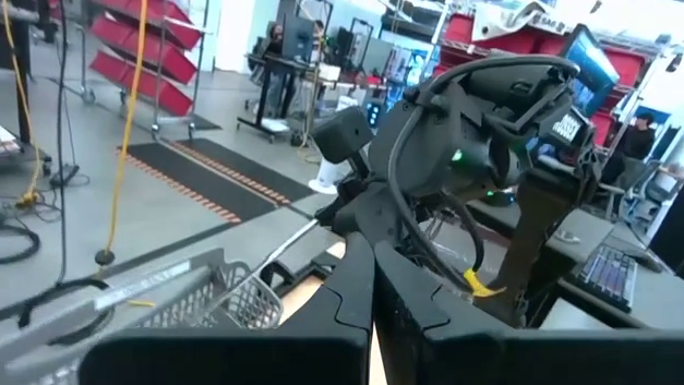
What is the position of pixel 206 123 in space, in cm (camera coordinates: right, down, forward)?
(-155.6, -79.0, 407.1)

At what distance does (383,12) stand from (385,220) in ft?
16.91

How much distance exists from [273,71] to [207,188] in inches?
77.27

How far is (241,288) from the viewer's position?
48.5cm

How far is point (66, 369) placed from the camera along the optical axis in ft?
0.99

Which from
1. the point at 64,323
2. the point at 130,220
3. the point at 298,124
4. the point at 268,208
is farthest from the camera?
the point at 298,124

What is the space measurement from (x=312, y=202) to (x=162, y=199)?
116.4 cm

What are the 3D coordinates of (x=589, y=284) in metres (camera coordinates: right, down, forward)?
(0.650, 0.240, 0.913)

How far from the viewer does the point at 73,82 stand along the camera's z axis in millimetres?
3652

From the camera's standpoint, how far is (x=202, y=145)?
11.440ft

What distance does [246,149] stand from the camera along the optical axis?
371.0 centimetres

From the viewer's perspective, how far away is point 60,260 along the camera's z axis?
1677 millimetres

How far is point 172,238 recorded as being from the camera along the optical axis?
2074mm

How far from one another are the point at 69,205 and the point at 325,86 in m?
3.37

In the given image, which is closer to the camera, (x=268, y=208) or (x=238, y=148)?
(x=268, y=208)

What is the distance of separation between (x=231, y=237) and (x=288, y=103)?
2803 mm

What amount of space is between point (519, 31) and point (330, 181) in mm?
2008

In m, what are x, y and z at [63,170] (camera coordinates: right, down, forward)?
(-1.837, -0.144, 2.323)

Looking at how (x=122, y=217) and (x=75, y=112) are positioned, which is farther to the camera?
(x=75, y=112)

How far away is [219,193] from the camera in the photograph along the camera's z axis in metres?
2.72

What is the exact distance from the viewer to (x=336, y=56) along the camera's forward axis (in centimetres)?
477.6

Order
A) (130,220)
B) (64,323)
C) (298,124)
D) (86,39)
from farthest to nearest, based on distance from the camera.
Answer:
(298,124)
(86,39)
(130,220)
(64,323)
